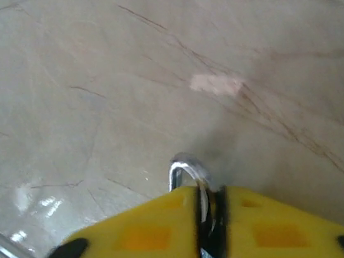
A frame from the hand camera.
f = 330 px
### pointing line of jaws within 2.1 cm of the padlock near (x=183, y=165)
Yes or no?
yes

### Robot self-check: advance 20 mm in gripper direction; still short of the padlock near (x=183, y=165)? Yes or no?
no

